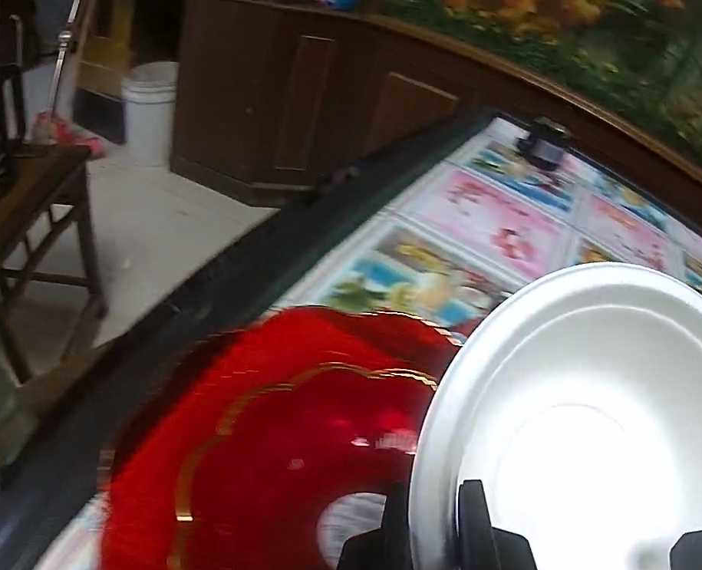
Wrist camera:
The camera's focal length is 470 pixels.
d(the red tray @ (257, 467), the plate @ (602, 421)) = 5.2in
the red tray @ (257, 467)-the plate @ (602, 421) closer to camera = the plate
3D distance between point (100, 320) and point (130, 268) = 8.4in
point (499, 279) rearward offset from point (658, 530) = 8.8in
